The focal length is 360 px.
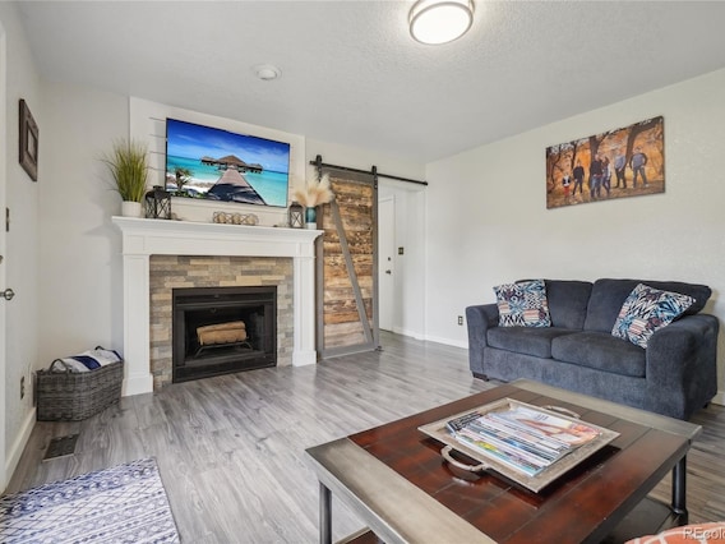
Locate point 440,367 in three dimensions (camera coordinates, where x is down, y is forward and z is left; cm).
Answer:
(95, 361, -78)

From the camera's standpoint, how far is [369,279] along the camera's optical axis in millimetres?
4412

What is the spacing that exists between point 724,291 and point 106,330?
4.69m

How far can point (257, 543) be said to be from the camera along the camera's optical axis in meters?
1.30

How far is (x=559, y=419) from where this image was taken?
1.28m

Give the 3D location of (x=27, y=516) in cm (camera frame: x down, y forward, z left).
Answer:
(97, 141, 133)

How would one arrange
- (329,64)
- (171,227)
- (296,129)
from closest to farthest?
(329,64) → (171,227) → (296,129)

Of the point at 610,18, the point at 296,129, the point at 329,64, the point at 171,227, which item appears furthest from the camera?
the point at 296,129

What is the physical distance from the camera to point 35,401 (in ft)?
7.59

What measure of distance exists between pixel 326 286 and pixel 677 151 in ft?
10.9

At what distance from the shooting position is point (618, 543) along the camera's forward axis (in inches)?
44.6

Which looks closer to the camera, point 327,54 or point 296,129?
point 327,54

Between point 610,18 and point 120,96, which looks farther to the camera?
point 120,96

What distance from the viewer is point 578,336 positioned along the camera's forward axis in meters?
2.71

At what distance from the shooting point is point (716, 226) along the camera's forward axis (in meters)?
2.70

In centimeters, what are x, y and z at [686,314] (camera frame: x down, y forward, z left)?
(29, 249, -220)

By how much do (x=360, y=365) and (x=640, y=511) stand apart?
2570mm

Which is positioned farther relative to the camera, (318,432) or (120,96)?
(120,96)

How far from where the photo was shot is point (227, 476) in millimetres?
1707

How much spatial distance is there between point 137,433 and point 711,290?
4029 mm

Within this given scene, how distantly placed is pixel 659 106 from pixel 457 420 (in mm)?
3257

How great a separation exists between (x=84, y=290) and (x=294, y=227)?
1.83 m

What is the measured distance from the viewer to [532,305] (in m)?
3.25
